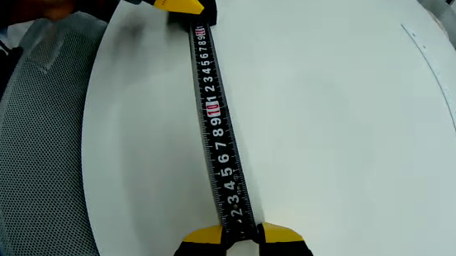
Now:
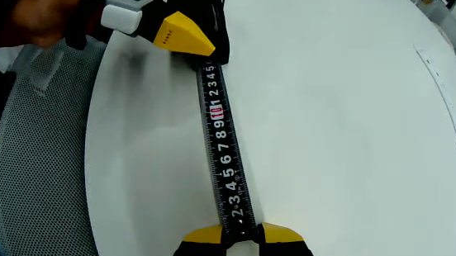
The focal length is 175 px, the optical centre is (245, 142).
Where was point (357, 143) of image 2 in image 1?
[334, 85]
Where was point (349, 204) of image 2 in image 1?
[331, 139]
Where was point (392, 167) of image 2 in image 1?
[375, 112]
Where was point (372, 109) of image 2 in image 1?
[350, 61]
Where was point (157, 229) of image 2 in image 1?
[143, 165]
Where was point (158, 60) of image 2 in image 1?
[155, 28]
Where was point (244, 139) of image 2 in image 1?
[227, 79]
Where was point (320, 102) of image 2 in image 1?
[297, 51]
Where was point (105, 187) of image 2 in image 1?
[99, 135]
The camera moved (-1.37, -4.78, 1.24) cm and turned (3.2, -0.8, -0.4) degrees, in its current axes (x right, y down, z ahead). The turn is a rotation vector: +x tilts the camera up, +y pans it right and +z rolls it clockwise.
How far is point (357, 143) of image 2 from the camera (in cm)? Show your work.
Same point in image 1: (334, 85)
Lens distortion: too large to triangulate
Depth ≈ 14.0 cm
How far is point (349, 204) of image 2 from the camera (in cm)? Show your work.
Same point in image 1: (331, 139)
Lens distortion: too large to triangulate
Depth ≈ 12.5 cm
